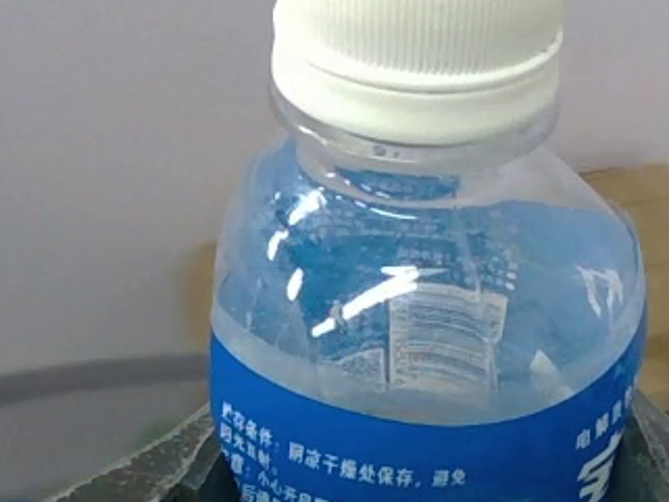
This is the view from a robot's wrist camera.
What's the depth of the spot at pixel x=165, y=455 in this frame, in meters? 0.11 m
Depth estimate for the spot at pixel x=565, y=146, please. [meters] 0.76 m
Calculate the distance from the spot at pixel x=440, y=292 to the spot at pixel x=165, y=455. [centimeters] 4 cm
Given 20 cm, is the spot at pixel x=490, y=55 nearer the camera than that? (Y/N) Y
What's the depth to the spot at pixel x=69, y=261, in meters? 0.74 m
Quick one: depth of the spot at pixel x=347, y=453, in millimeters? 96 mm
